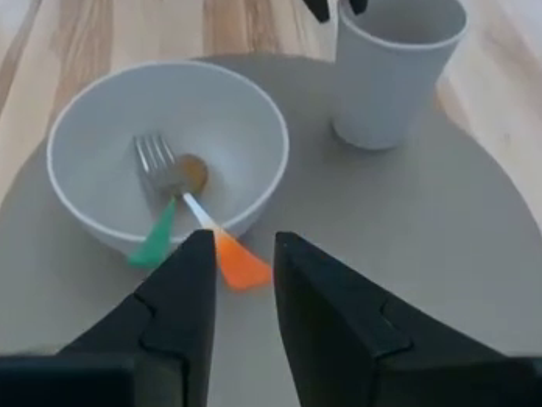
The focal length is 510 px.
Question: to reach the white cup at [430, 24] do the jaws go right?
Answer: yes

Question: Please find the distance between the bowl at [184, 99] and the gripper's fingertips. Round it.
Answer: 10 in in a straight line.

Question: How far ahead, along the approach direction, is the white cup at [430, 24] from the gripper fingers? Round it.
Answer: That'd be 10 in.

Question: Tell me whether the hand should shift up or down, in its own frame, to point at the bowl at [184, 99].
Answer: It's down in the gripper's frame.

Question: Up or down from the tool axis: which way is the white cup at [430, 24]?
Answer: Shift up.

